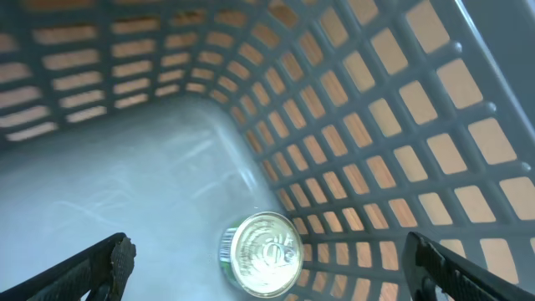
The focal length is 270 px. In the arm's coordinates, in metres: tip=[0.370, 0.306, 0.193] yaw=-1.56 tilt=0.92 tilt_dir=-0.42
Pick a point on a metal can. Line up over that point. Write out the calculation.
Metal can: pixel (261, 247)
Where the gripper would land: (170, 246)
Error right in the picture: about 0.075 m
Error up in the picture: about 0.000 m
Picture right, in the arm's axes = (cos(yaw), sin(yaw)) = (cos(-1.56), sin(-1.56)) = (0.011, -1.000)
Picture up, in the arm's axes = (-sin(yaw), cos(yaw)) = (1.000, 0.011)
Move = error right * picture right + error up * picture up = 0.075 * (0.011, -1.000) + 0.000 * (1.000, 0.011) = (0.001, -0.075) m
New position = tip + move = (0.370, 0.306) + (0.001, -0.075) = (0.371, 0.231) m
Distance to move = sqrt(0.001^2 + (-0.075)^2) = 0.075 m
Lined up before the move (within 0.02 m)? 0.075 >= 0.02, so no
